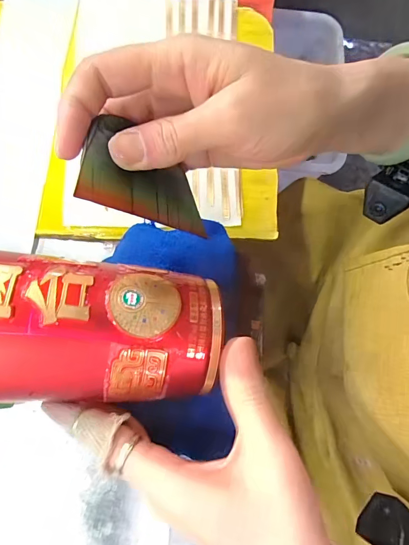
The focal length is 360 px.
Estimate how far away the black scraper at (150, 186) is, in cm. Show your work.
Opposite edges: (74, 191), (205, 232)
Real size ~ 7.3 cm
Size in the image = sqrt((205 - 74)**2 + (232 - 191)**2) = 137 px
Depth = focal length * real size / size in the image = 360 * 7.3 / 137 = 19.2 cm
